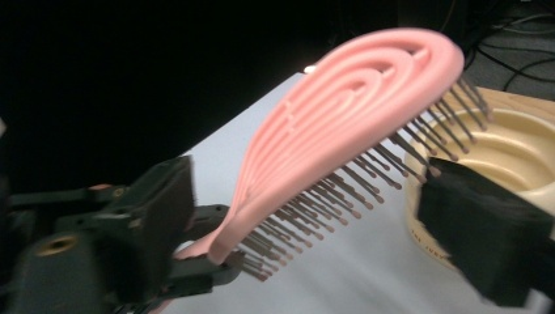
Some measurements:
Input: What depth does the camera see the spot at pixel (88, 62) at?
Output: Depth: 87.6 centimeters.
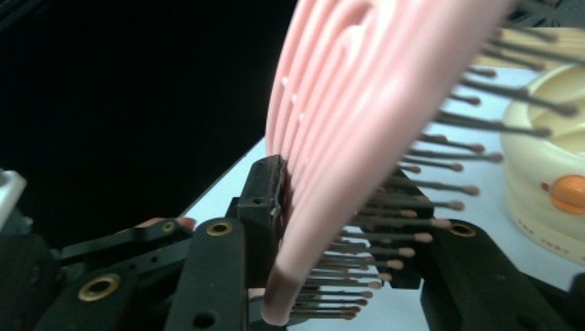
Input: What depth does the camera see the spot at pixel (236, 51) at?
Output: Depth: 105.6 centimeters.
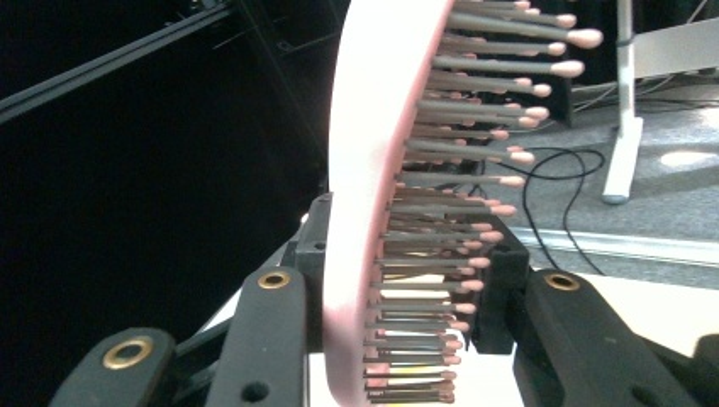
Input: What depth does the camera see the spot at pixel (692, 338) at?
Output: Depth: 28.3 centimeters.
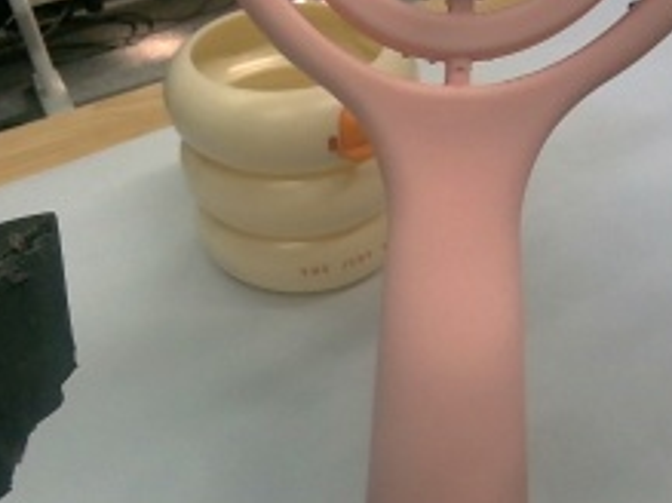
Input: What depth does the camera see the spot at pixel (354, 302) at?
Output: Depth: 29.0 centimeters.
